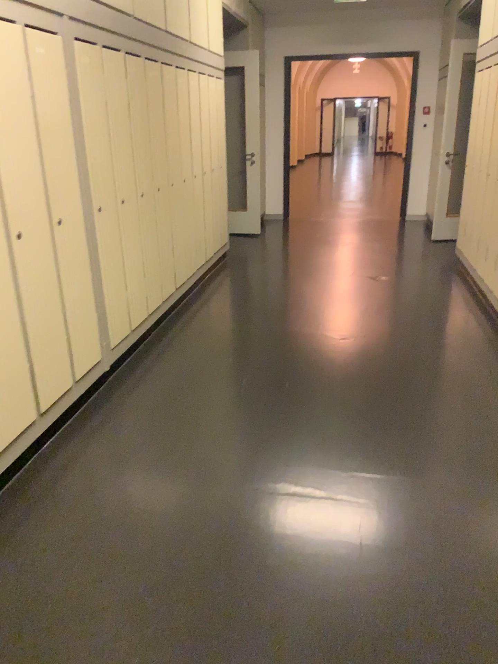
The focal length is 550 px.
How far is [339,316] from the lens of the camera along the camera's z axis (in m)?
4.10

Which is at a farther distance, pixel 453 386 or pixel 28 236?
pixel 453 386

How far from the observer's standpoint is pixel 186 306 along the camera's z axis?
14.4 ft

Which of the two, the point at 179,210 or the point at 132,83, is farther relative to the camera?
the point at 179,210

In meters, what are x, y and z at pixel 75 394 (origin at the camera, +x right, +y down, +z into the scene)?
(-0.85, 0.34, 2.74)

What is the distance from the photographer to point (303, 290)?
474 centimetres

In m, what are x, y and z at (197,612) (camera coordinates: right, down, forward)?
(-0.15, 0.86, 1.67)

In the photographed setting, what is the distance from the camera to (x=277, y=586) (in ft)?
5.73

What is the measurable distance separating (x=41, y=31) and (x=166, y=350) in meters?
1.89

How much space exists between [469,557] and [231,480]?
933 mm

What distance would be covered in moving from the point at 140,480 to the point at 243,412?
27.4 inches

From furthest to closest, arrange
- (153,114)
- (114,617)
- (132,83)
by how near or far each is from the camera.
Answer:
(153,114), (132,83), (114,617)

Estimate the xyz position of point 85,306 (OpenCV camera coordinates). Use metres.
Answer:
(-0.83, -0.10, 2.82)

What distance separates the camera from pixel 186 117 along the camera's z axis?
4355mm

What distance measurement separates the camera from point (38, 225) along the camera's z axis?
7.66 feet

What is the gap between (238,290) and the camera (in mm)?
4809

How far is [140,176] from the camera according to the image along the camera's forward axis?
345 cm

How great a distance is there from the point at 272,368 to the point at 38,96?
1857 mm

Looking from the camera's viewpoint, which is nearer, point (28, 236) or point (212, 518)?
point (212, 518)

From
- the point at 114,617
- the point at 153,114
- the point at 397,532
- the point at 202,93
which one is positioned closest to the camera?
the point at 114,617

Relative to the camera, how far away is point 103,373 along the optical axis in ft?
10.4

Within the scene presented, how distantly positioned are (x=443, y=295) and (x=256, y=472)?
113 inches

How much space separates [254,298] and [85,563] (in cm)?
296
